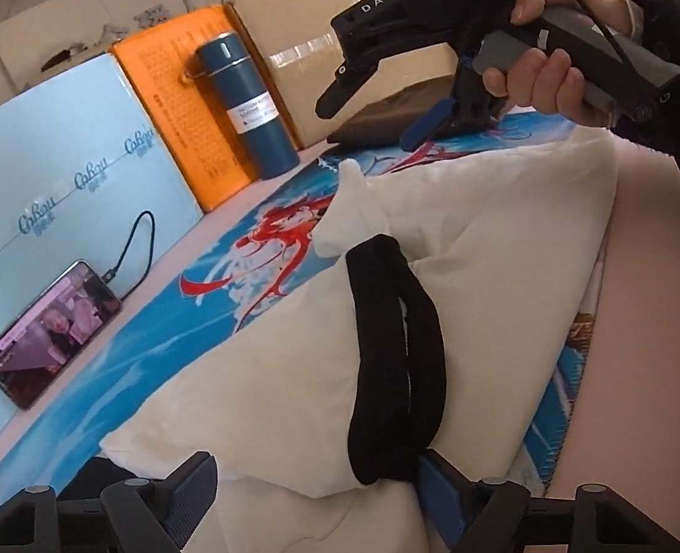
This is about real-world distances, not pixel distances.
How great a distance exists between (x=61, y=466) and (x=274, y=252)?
25.2 cm

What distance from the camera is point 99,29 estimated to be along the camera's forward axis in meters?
3.622

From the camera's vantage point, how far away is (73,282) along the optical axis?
1.421 ft

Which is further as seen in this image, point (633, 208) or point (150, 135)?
point (150, 135)

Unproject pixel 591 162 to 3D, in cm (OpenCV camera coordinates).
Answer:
(18.5, -9.0, 29.8)

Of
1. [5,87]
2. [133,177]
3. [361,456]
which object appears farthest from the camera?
[5,87]

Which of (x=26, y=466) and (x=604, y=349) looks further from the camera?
(x=26, y=466)

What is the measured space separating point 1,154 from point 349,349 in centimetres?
43.5

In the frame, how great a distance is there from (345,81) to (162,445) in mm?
235

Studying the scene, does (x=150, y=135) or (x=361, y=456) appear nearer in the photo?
(x=361, y=456)

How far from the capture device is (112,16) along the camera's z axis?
12.124 feet

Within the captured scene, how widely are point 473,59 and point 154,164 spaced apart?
0.438 meters

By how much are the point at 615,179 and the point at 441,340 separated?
20.0 cm

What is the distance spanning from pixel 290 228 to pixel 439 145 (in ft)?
0.622

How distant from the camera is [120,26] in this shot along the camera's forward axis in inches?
148.87

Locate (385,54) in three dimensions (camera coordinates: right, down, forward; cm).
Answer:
(2.9, -14.0, 26.2)

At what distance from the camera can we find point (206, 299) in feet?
1.251

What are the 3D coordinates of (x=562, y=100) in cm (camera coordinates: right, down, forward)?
(12.8, -10.6, 23.0)

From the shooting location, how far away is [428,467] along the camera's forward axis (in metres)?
0.129

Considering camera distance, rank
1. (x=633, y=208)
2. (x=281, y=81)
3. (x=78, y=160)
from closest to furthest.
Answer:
(x=633, y=208), (x=78, y=160), (x=281, y=81)

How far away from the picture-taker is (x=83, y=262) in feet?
1.463

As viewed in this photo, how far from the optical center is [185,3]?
166.73 inches

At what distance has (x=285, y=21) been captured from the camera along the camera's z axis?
25.42 inches
